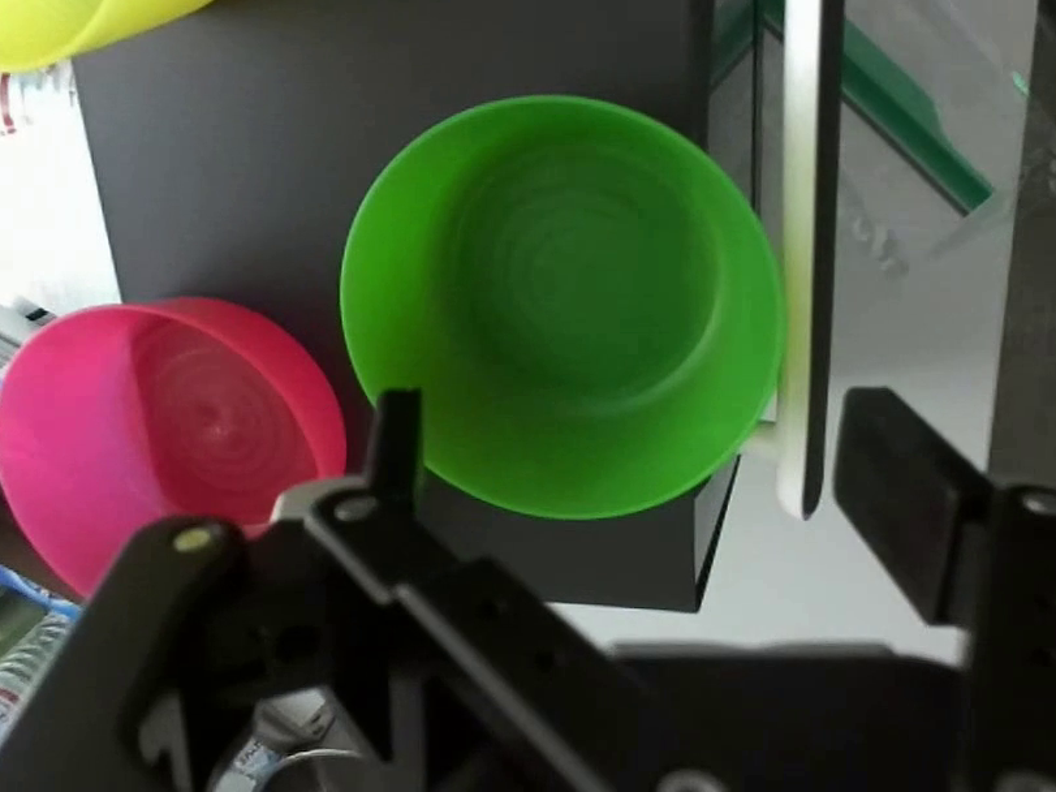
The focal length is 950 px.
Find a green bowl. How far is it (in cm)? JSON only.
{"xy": [567, 297], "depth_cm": 30.0}
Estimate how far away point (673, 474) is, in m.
0.265
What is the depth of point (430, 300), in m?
0.296
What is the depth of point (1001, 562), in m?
0.101
